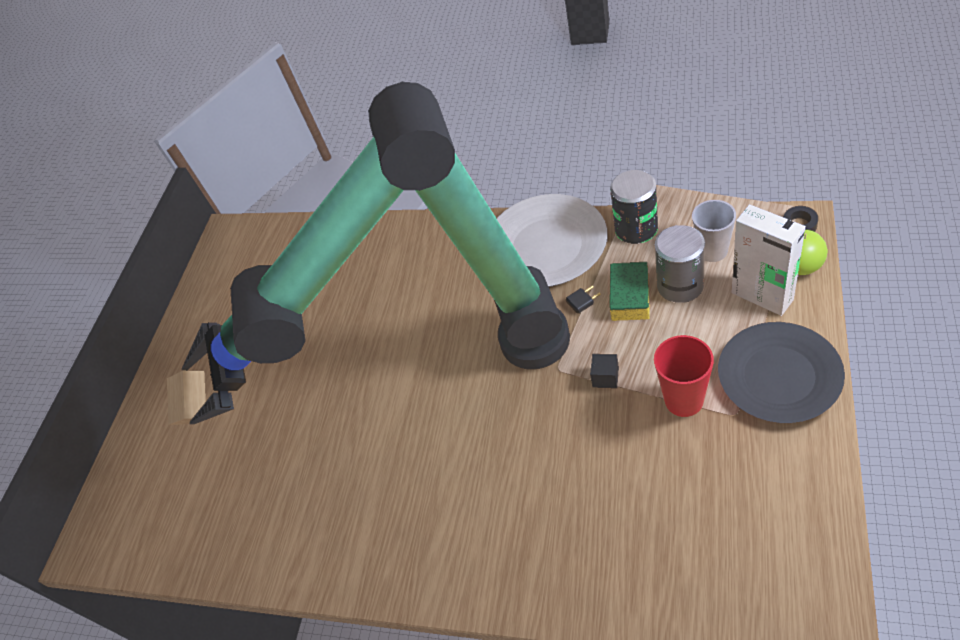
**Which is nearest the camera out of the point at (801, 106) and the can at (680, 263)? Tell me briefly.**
The can at (680, 263) sits closer.

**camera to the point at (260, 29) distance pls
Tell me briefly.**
It's about 3.82 m away.

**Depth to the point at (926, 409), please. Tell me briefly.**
2.08 m or so.

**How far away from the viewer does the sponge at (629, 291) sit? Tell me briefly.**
I'd estimate 1.30 m.

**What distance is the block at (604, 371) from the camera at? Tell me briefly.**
Roughly 1.22 m.

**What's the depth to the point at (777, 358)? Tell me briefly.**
1.21 m.

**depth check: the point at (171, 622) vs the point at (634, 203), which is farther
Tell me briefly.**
My answer is the point at (171, 622).

